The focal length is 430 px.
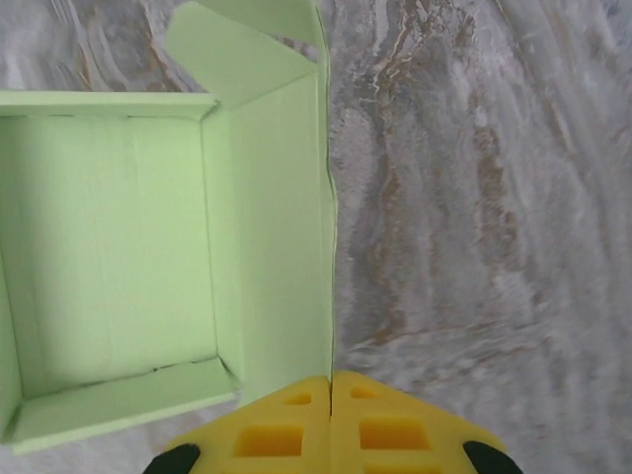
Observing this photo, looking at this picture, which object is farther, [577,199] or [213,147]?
[577,199]

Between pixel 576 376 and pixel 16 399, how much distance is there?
1.351 feet

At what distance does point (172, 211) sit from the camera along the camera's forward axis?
0.764 ft

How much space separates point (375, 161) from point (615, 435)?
346 mm

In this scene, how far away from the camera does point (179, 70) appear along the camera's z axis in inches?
10.07

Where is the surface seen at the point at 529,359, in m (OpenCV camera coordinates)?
(0.179, 0.103, 0.353)

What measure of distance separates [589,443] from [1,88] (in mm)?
512

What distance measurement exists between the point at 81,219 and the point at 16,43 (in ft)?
0.340

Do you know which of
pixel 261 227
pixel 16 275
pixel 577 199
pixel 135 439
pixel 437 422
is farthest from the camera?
pixel 577 199

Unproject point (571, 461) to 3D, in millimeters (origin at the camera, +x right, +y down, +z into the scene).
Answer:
(223, 197, 368)

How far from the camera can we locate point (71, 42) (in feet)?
0.774

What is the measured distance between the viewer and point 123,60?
0.804ft

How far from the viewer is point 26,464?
8.86 inches

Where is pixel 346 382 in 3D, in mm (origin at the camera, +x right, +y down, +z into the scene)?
(6, 29, 85)

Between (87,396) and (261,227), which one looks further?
(87,396)

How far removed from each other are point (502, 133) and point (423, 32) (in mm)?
104

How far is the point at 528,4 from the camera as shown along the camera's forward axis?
362 mm

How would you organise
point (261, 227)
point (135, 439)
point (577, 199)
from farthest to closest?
point (577, 199), point (135, 439), point (261, 227)

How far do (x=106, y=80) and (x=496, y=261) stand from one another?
11.92 inches

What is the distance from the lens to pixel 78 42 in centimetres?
23.7

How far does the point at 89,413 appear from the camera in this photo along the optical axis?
0.203 m

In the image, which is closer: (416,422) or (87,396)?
(416,422)

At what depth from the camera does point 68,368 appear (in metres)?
0.218
